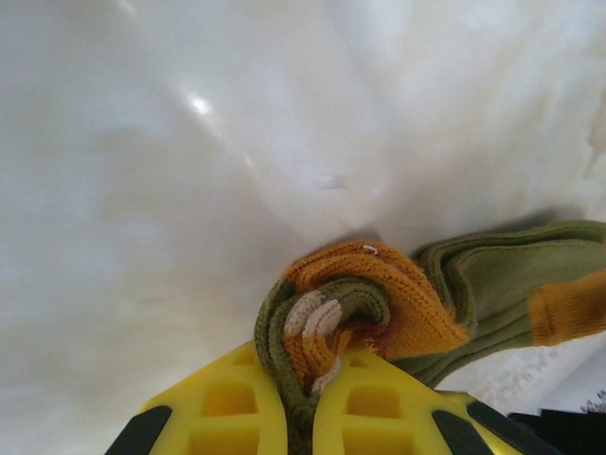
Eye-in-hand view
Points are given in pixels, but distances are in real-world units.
The distance from pixel x=565, y=98 to pixel x=212, y=288 is 11.7 centimeters.
Of pixel x=205, y=238 and pixel x=466, y=374, the camera is farther from pixel x=466, y=374.
Depth-wise, pixel x=268, y=177 exceeds pixel x=80, y=25 by 2.8 centimeters.
In this photo, of pixel x=565, y=98 and pixel x=212, y=288, the one closer to the camera is pixel x=212, y=288.
The z-distance from the camera to pixel x=179, y=284 is 7.9 centimeters.
